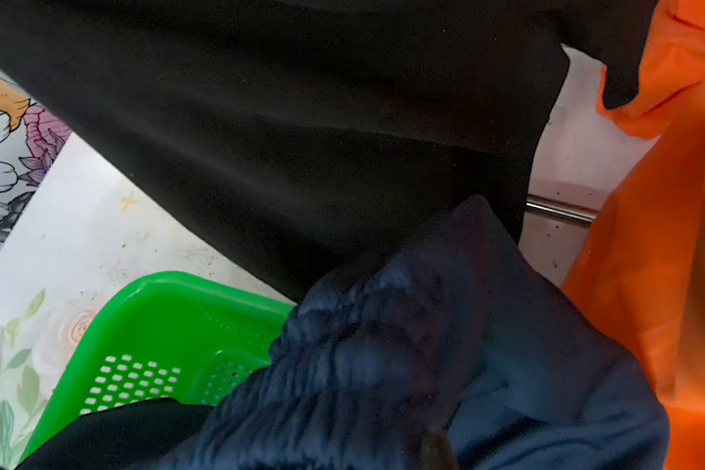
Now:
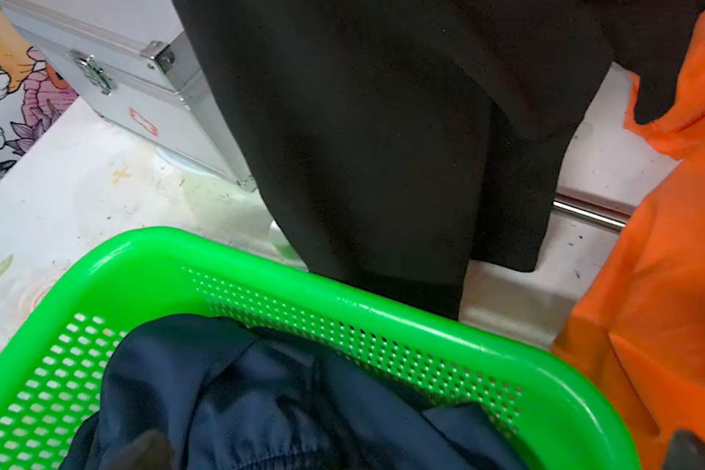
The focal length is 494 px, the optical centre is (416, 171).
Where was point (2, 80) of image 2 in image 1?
[3, 120]
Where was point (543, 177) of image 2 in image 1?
[515, 179]
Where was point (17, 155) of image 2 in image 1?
[32, 186]
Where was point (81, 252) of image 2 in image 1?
[104, 281]
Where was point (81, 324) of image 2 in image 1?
[113, 365]
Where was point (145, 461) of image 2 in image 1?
on the gripper
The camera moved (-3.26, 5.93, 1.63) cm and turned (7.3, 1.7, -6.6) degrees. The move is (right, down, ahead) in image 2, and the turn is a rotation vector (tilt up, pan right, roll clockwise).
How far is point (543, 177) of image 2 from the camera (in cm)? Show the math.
Same point in image 1: (515, 179)
Lens distortion: small
Corrected for the turn = (515, 179) rotated by (-7.3, -1.7, 6.6) degrees = (496, 253)
Disparity in y = 253 - 177 = 76 px
Pixels from centre = 253 - 171 = 82 px
Depth = (focal length * move down - pixels from centre * move ahead) / disparity = (494 * 5.93 - 82 * 1.63) / 76 = (2929.42 - 133.66) / 76 = 2795.76 / 76 = 36.8 cm
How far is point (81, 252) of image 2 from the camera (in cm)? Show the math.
Same point in image 1: (104, 281)
Lens distortion: small, but non-square pixels can throw off triangulation
Depth by eye ≈ 47.2 cm
